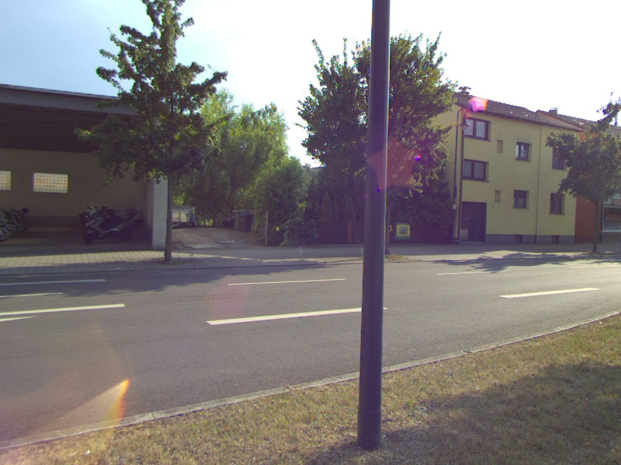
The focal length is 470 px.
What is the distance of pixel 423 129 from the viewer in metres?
18.2

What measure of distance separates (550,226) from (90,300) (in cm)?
2814

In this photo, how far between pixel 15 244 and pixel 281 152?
13.9 meters

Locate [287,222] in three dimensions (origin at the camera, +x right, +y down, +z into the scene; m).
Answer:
(-0.95, -0.42, 20.48)

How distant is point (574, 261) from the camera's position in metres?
16.9

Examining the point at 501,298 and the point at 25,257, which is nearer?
the point at 501,298

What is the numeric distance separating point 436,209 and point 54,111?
18.2m

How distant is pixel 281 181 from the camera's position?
2573 cm

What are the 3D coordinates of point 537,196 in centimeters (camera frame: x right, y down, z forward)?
(1390, -212, 2828)

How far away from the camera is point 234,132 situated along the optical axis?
2799cm

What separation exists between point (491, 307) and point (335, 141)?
9935 mm

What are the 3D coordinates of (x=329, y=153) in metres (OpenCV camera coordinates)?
(0.69, -2.69, 16.62)

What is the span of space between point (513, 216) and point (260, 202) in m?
15.0

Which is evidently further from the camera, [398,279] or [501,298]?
[398,279]

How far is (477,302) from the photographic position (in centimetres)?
836

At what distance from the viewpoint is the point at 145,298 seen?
8184mm

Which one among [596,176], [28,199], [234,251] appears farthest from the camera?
[28,199]

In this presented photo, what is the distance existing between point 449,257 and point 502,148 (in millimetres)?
12350

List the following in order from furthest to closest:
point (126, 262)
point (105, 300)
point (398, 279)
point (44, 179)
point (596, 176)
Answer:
point (44, 179) → point (596, 176) → point (126, 262) → point (398, 279) → point (105, 300)

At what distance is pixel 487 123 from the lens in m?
25.9

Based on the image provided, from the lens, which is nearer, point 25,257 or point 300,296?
point 300,296

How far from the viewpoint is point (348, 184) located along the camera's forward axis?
2740 centimetres

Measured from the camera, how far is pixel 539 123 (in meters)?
28.0
